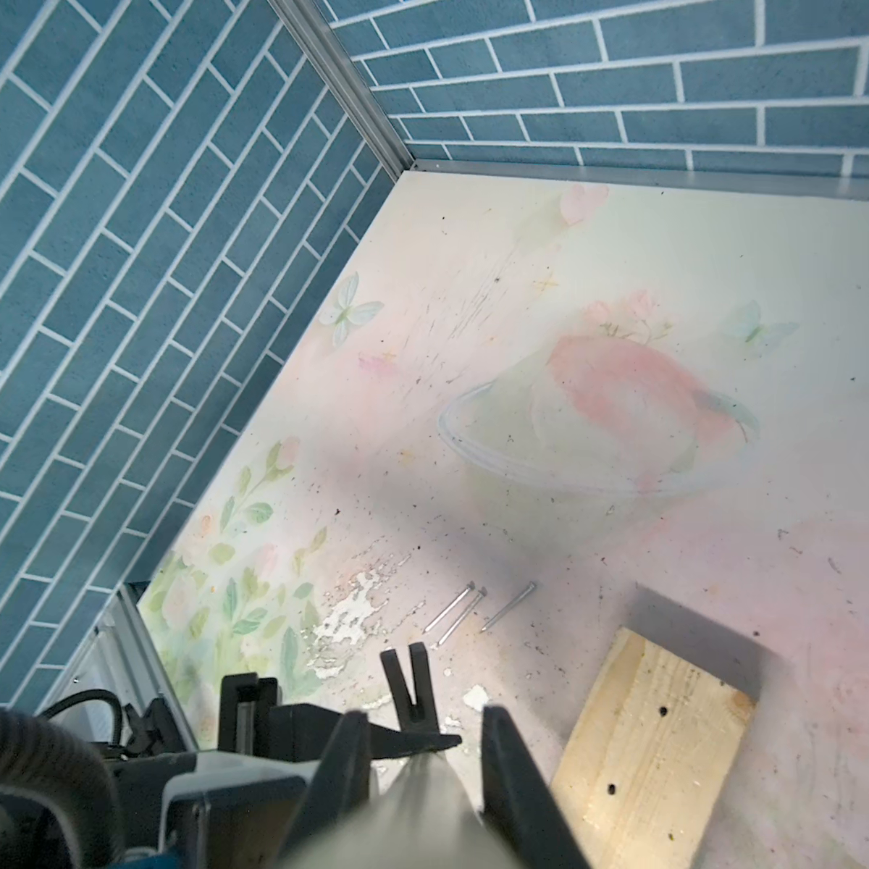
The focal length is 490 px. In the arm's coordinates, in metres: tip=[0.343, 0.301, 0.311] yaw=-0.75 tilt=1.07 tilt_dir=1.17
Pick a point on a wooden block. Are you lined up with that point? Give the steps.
Wooden block: pixel (664, 719)
Spot straight below the gripper: (652, 742)
Offset right in the picture ≈ 0.009 m
Offset up in the picture ≈ 0.011 m
Picture right, in the arm's axes = (cos(yaw), sin(yaw)) = (cos(-0.75), sin(-0.75)) = (0.732, -0.682)
Picture up, in the arm's axes = (-sin(yaw), cos(yaw)) = (0.682, 0.732)
Move = offset right · picture right + offset up · picture up = 0.009 · (0.732, -0.682) + 0.011 · (0.682, 0.732) = (0.014, 0.002) m
Goal = tip + move = (0.343, 0.301) + (0.014, 0.002) = (0.357, 0.303) m
Length of the move = √(0.014² + 0.002²) = 0.014 m
Lined up (within 0.02 m)? 0.014 < 0.02, so yes
